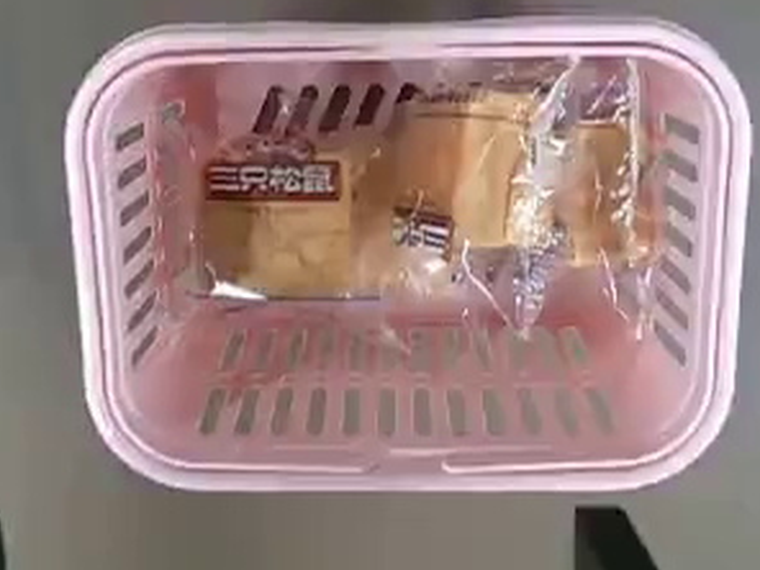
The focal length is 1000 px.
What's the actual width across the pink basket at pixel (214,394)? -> about 28 cm
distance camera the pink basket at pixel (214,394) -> about 49 cm
